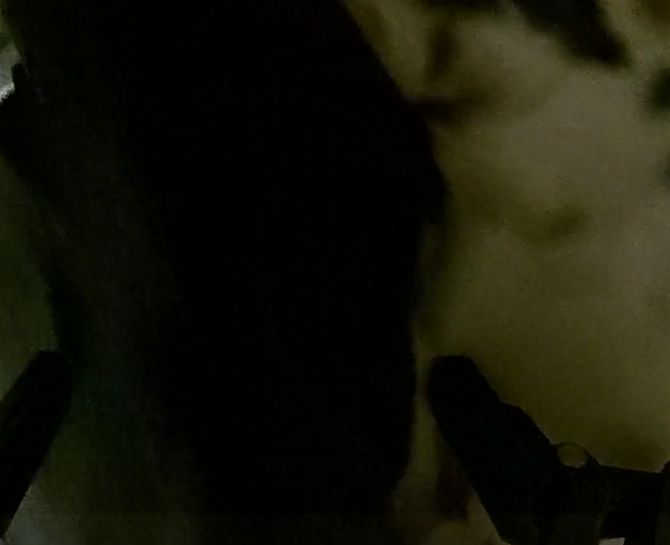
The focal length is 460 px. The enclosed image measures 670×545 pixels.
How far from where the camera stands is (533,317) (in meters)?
0.100

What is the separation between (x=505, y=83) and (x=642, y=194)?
0.039m

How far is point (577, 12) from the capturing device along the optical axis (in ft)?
0.251

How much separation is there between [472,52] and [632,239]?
2.11 inches

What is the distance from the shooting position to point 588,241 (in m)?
0.089

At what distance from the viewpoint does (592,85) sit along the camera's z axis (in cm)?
8.0

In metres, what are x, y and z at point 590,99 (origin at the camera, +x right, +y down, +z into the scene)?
(0.056, -0.034, 0.081)

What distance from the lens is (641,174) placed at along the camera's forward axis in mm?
80

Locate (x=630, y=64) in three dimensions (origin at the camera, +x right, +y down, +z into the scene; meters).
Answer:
(0.064, -0.040, 0.075)

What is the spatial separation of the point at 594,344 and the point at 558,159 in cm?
4.2

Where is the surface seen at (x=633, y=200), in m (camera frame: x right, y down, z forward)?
(0.064, -0.013, 0.082)

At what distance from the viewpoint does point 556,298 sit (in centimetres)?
9.6

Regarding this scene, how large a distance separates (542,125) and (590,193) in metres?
0.018

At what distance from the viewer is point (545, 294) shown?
0.097 metres

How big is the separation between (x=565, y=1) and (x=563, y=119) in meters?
0.026

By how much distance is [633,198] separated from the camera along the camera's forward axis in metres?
0.082

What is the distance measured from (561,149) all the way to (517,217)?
18 mm

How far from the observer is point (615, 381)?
9.4cm
